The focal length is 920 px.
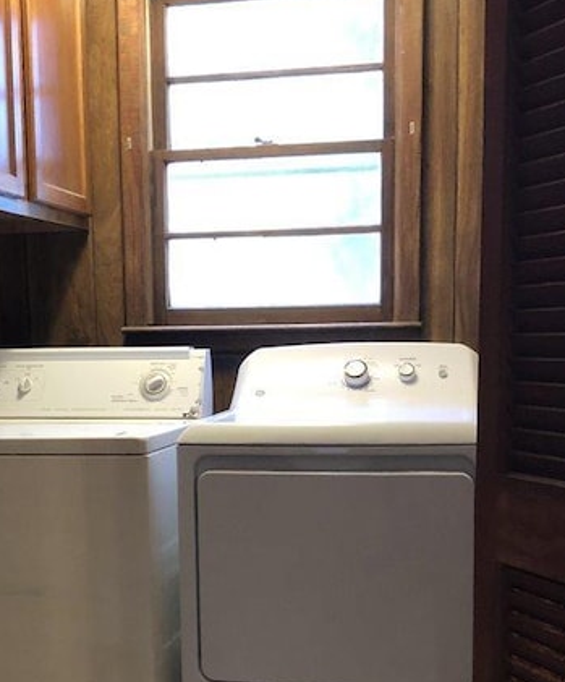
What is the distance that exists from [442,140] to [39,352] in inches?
48.0

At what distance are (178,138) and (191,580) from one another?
1.34 meters

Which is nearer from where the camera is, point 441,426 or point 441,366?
point 441,426

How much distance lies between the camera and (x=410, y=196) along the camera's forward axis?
250 cm

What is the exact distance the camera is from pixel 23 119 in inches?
89.7

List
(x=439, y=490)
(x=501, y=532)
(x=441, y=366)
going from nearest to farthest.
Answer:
(x=501, y=532) < (x=439, y=490) < (x=441, y=366)

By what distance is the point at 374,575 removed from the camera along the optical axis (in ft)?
6.01

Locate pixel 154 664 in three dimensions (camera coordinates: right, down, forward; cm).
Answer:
(-27, 68, 188)

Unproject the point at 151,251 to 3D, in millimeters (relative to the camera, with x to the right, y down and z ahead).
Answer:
(-376, -253, 2647)

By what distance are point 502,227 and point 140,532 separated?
1064 millimetres

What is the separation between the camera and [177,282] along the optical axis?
8.84 ft

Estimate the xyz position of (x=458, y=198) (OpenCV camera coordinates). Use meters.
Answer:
(0.46, -0.37, 2.49)

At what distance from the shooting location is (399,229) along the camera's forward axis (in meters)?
2.51

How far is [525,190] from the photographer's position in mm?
1138

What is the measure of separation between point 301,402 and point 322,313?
0.32 meters

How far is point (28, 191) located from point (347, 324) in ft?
2.95

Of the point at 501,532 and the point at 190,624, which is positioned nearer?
the point at 501,532

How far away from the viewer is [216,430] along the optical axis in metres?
1.88

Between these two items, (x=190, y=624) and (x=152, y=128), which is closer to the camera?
(x=190, y=624)

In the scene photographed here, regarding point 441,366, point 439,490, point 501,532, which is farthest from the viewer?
point 441,366

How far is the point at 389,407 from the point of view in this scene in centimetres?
232

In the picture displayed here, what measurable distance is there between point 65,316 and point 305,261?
0.71 meters

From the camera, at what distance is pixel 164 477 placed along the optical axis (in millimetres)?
1962
